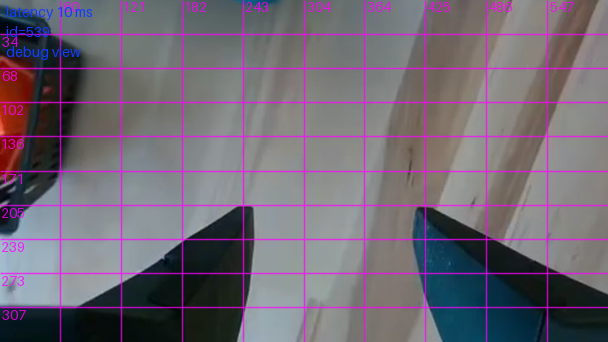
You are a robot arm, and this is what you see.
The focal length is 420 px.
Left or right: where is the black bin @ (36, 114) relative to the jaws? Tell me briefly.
Left, I think.

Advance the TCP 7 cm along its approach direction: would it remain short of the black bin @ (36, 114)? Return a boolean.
True

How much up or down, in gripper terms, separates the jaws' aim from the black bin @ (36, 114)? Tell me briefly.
Around 0.6 cm up, I think.

